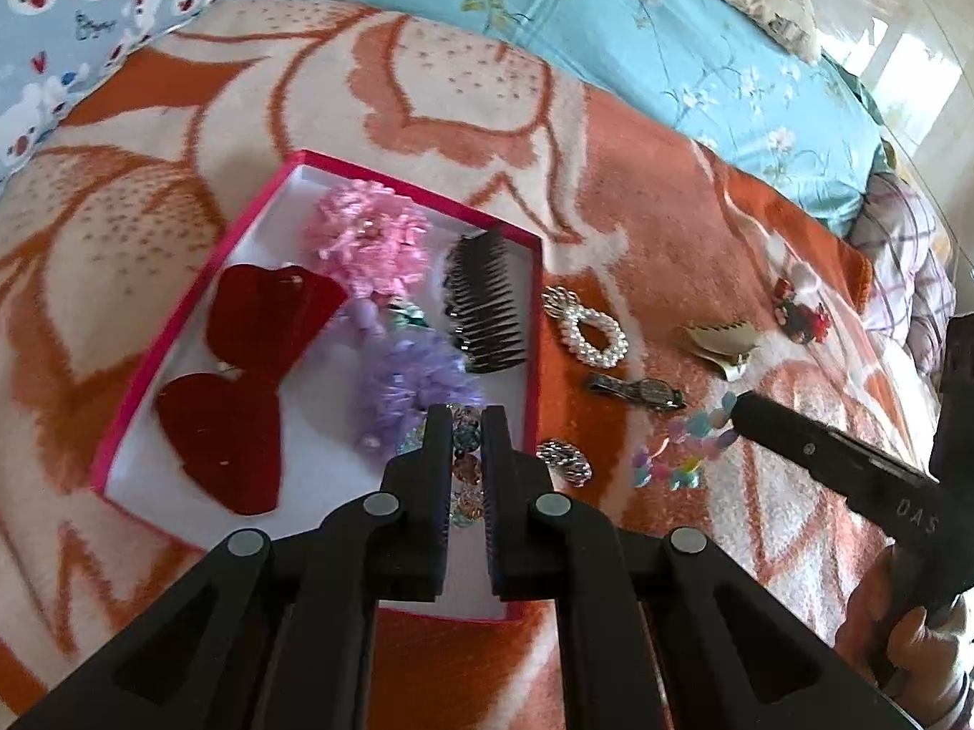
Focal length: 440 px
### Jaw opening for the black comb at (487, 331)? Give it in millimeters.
46

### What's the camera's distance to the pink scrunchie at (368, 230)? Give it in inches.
11.2

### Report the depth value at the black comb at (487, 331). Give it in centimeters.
28.8

